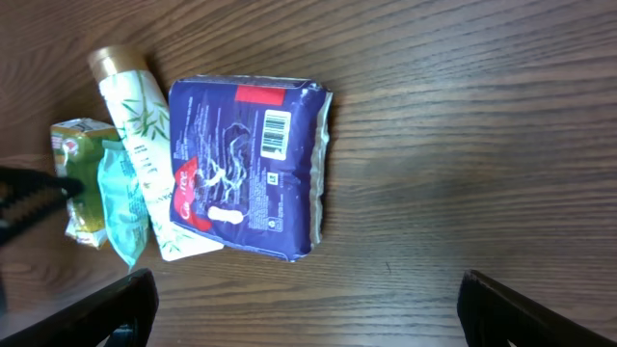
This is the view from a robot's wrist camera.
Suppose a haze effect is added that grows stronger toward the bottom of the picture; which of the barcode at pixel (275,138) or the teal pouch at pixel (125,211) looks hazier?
the teal pouch
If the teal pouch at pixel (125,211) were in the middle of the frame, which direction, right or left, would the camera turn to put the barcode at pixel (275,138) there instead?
right
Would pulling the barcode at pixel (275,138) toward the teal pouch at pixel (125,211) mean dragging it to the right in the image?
no
